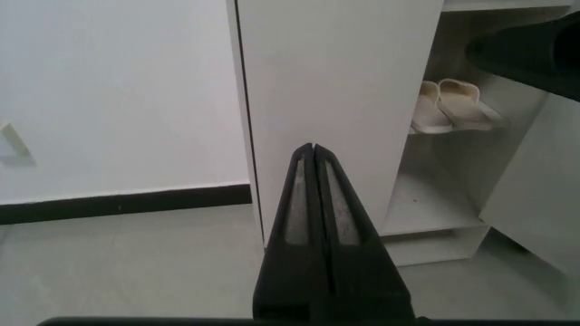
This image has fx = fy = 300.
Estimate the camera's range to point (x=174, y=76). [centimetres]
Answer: ~57.9 centimeters
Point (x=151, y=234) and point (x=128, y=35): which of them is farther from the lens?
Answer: point (x=151, y=234)
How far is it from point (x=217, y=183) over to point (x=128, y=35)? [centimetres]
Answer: ~37.0 centimeters
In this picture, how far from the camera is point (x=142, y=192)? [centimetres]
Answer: ~74.1 centimeters
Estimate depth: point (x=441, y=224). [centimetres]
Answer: ~58.3 centimeters
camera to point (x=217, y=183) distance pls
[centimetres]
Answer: ~75.2 centimeters
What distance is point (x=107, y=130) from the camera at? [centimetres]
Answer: ~63.5 centimeters
